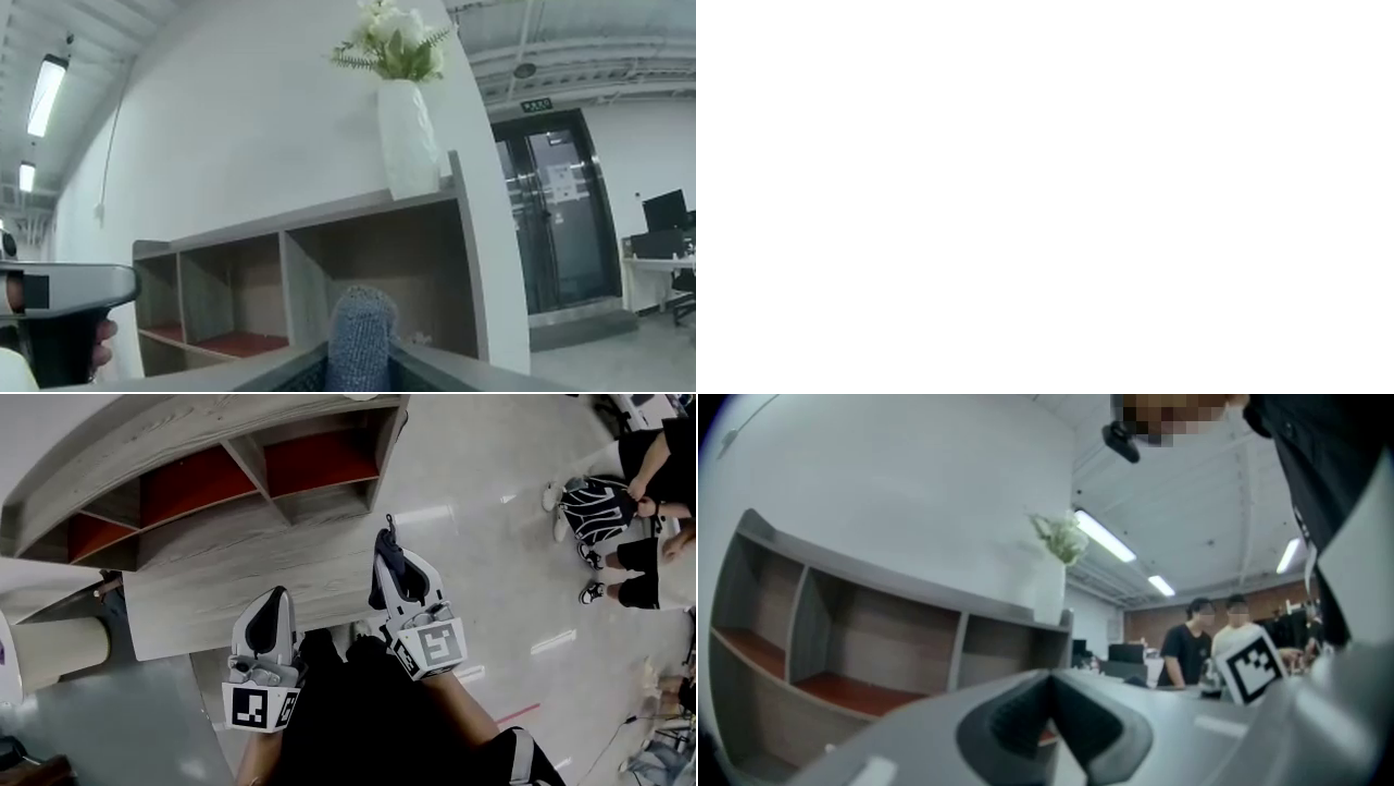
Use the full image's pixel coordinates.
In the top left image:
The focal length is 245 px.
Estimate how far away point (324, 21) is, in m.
0.55
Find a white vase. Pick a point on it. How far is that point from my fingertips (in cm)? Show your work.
Where the fingertips would meet: at (344, 334), depth ≈ 10.7 cm
White vase: at (409, 136), depth ≈ 29.5 cm
Ahead = object depth − fingertip depth = 29.5 − 10.7 = 18.8 cm
Right of the fingertips ≈ 6.8 cm
Down from the fingertips ≈ -15.5 cm
Total distance = √(ahead² + right² + down²) = √(18.8² + 6.8² + (-15.5)²) = 25.3 cm
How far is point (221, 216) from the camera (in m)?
0.59
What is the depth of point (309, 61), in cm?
54.3
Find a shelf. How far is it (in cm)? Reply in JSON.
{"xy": [326, 271], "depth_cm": 43.1}
